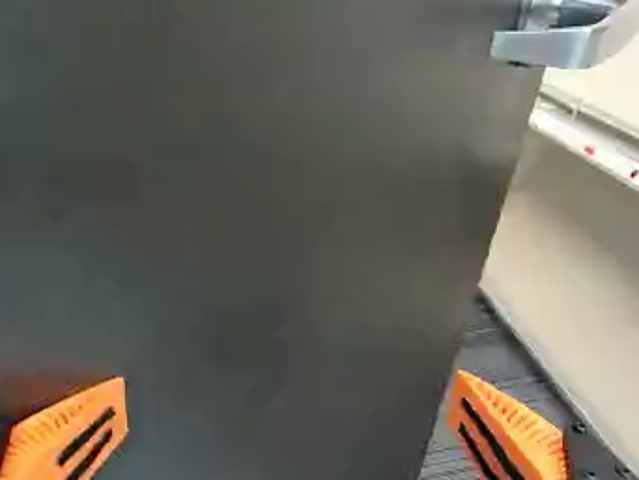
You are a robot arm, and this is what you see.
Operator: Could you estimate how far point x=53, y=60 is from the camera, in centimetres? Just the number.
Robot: 11.8
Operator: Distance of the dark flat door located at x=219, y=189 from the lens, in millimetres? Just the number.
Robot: 180
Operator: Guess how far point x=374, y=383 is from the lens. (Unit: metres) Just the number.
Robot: 0.426
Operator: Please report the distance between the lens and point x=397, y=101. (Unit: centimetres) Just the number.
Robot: 26.2
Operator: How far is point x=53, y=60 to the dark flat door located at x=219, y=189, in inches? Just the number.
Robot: 3.0
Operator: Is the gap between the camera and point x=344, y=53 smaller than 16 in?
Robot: yep
